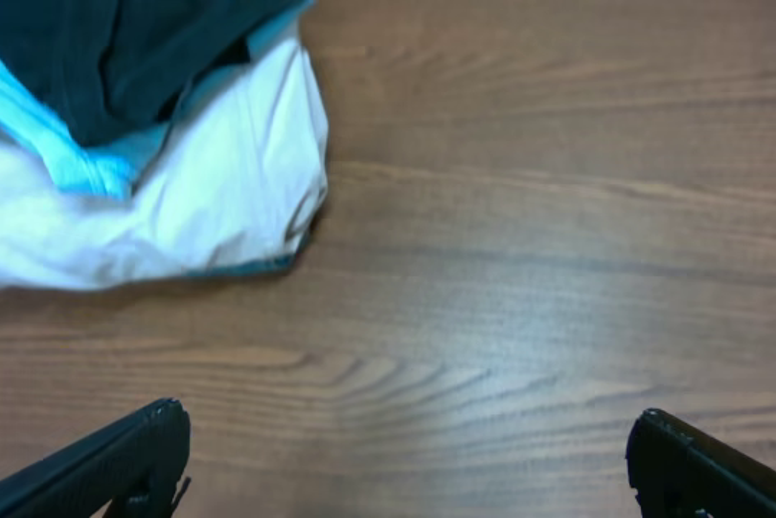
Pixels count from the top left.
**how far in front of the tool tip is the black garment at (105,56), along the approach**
0.193 m

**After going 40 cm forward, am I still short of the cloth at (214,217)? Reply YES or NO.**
NO

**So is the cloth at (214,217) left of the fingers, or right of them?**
left

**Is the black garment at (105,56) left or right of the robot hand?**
left

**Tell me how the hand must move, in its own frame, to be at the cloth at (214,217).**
left by 0.124 m, down by 0.033 m, forward by 0.203 m

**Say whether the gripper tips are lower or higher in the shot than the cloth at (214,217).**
lower

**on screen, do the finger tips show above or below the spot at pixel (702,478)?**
above

